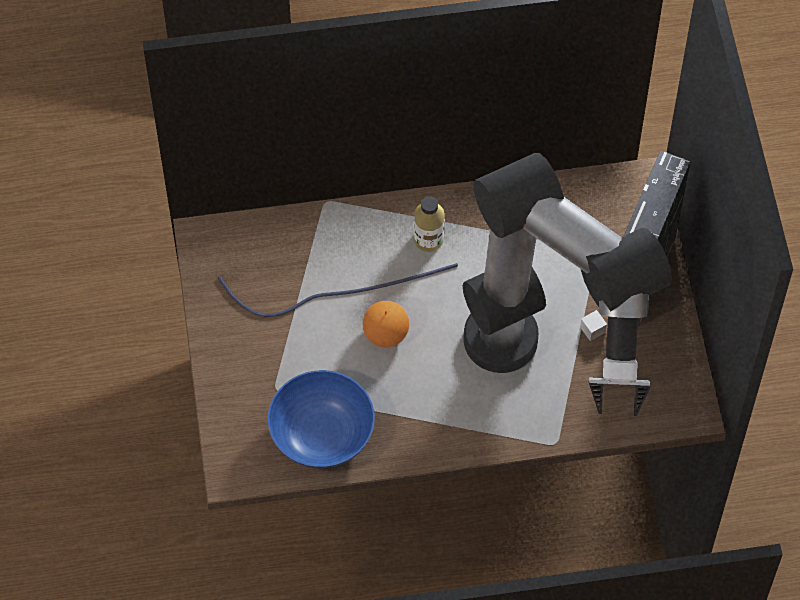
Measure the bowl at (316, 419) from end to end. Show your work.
True size ≈ 18.4 cm
Endpoints: (268, 419), (374, 419)
Size in the image = 374 − 268 = 106 px
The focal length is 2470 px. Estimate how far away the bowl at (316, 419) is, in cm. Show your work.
Distance from the camera = focal length × true size ÷ size in the image = 2470 × 18.4 ÷ 106 = 428.8 cm
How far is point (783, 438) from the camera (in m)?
5.32
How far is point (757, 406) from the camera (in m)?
5.35
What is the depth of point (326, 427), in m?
4.31
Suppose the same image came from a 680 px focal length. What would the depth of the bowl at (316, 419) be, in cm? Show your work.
Distance from the camera = focal length × true size ÷ size in the image = 680 × 18.4 ÷ 106 = 118.0 cm
